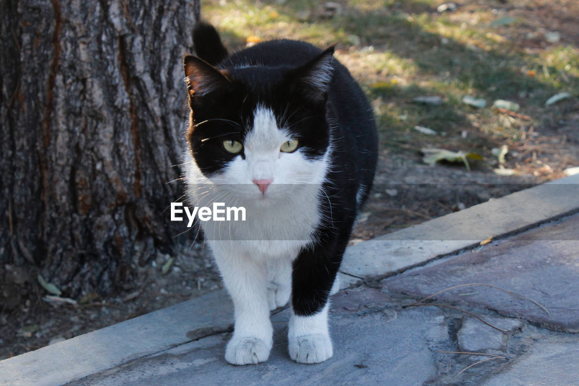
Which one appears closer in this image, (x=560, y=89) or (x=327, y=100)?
(x=327, y=100)

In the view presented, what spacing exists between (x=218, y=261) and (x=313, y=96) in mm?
633

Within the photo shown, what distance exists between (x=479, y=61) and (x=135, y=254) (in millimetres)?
3113

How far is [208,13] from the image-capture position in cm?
578

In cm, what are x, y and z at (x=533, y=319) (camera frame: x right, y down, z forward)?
(83, 43, 230)

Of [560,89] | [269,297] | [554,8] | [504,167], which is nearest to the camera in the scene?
[269,297]

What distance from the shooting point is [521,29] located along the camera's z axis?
5.60 meters

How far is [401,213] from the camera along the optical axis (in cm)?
334

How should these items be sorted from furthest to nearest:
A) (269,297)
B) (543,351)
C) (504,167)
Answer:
1. (504,167)
2. (269,297)
3. (543,351)

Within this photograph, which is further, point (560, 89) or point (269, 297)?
point (560, 89)

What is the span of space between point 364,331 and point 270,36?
3.37 m

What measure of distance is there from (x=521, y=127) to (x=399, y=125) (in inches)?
28.4

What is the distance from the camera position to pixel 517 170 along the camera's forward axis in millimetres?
3651

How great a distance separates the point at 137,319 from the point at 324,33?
346cm

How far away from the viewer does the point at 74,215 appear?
2771 millimetres

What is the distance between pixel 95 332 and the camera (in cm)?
233

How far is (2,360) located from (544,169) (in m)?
2.80

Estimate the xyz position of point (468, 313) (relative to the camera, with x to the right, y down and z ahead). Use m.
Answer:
(0.62, 0.42, 2.34)

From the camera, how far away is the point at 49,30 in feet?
8.37

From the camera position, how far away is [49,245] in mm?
2806

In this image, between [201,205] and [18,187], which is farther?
[18,187]

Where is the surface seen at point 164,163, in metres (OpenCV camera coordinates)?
(-0.53, -0.13, 2.85)

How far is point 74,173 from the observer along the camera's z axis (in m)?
2.71
